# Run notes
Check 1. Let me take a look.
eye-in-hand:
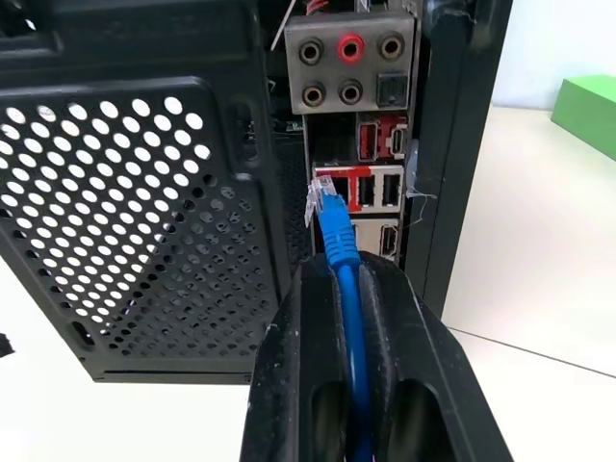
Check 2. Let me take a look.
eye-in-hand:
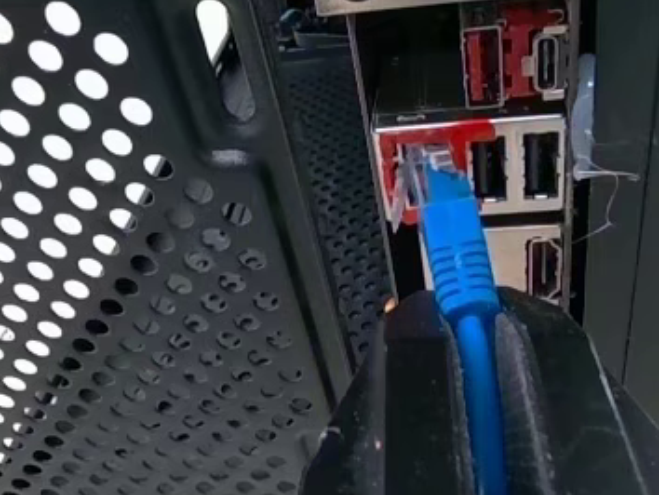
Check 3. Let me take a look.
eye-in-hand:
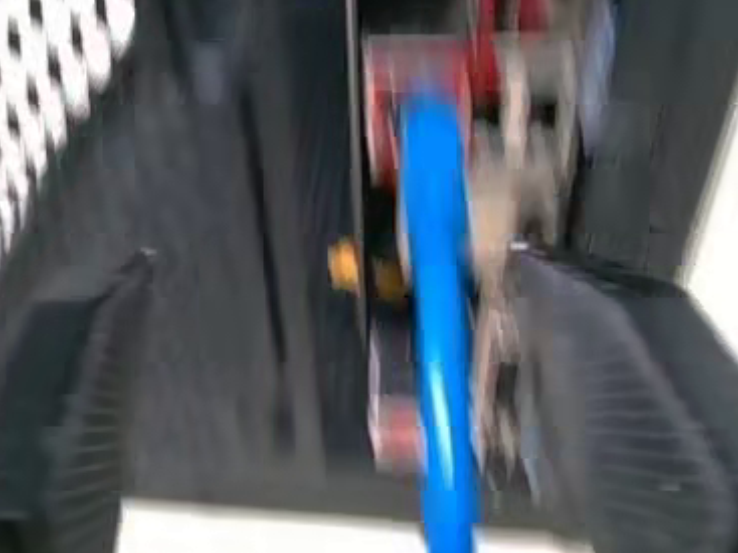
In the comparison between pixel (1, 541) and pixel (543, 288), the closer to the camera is pixel (1, 541).
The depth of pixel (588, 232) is 6.3 inches.
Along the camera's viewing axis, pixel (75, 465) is 2.5 inches out.
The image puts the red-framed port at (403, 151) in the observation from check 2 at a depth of 4.9 inches.
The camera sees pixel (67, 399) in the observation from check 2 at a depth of 6.4 inches.
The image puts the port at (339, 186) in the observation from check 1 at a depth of 5.2 inches.
